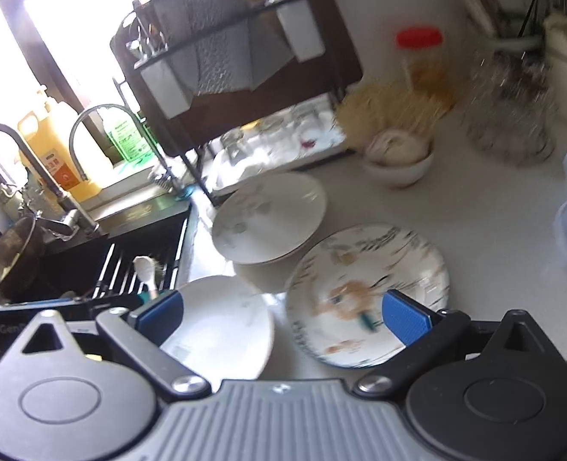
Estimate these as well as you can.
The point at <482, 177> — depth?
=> I'd estimate 40.9 cm.
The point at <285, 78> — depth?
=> I'd estimate 50.3 cm.
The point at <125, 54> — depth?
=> I'd estimate 37.5 cm.
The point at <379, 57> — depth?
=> I'd estimate 55.5 cm.
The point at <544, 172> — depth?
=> I'd estimate 36.5 cm.
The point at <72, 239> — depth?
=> I'd estimate 72.8 cm.
